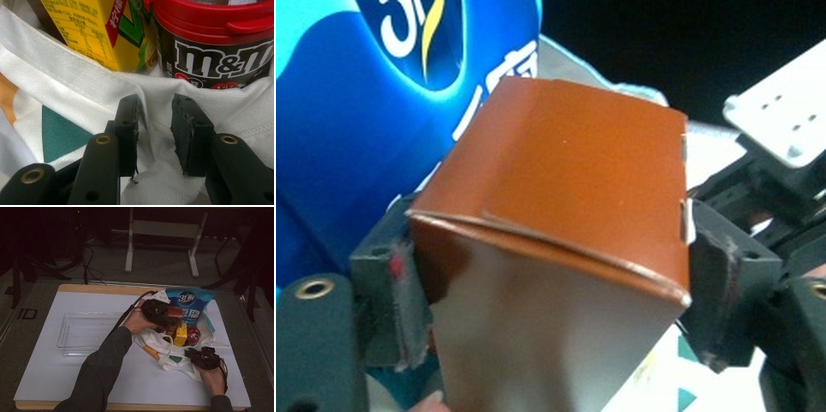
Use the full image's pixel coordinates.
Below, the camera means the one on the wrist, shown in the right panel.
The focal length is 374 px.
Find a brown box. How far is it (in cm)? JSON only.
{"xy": [560, 213], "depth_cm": 7.2}
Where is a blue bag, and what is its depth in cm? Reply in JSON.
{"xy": [277, 129], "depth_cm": 7.1}
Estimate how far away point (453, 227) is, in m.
0.07
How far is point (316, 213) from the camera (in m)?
0.09
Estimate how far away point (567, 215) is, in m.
0.07
